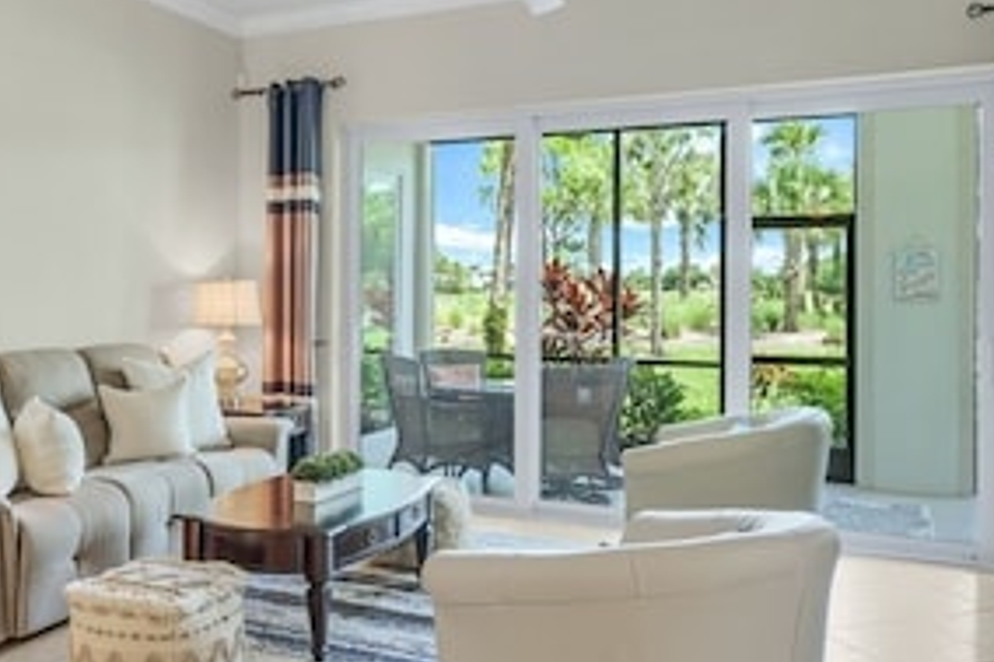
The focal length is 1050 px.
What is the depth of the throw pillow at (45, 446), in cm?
403.9
